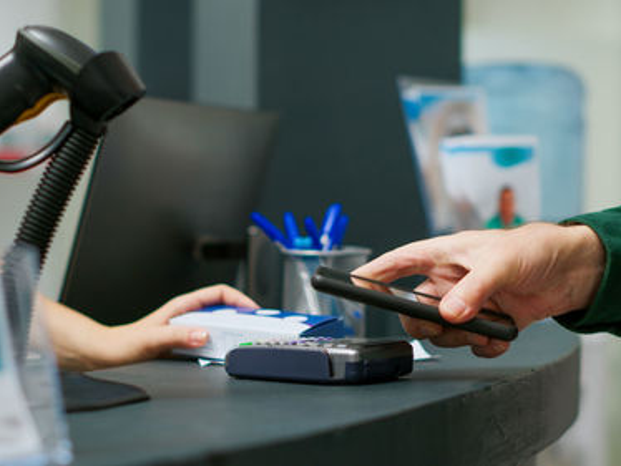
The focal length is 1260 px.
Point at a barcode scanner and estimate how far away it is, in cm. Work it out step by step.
Location: (67, 153)
Edges: (47, 27), (70, 408)
Span in pixels = √((70 - 47)² + (408 - 27)²) = 382 px
Real span ≈ 28.6 cm
Distance = focal length × real span / span in pixels = 1260 × 28.6 / 382 = 94.3 cm
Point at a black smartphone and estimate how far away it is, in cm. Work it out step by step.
Location: (409, 302)
Edges: (311, 277), (517, 334)
Span in pixels = √((517 - 311)² + (334 - 277)²) = 214 px
Real span ≈ 16.5 cm
Distance = focal length × real span / span in pixels = 1260 × 16.5 / 214 = 97.1 cm
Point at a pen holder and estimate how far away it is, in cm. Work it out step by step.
Location: (316, 299)
Edges: (278, 247), (364, 320)
Span in pixels = √((364 - 278)² + (320 - 247)²) = 113 px
Real span ≈ 11.2 cm
Distance = focal length × real span / span in pixels = 1260 × 11.2 / 113 = 124.9 cm
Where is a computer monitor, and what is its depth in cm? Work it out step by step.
Location: (165, 206)
Edges: (87, 314), (236, 110)
Span in pixels = √((236 - 87)² + (314 - 110)²) = 253 px
Real span ≈ 25.3 cm
Distance = focal length × real span / span in pixels = 1260 × 25.3 / 253 = 126.0 cm
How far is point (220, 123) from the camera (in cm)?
133.3
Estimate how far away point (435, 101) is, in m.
1.61
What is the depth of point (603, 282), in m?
1.07
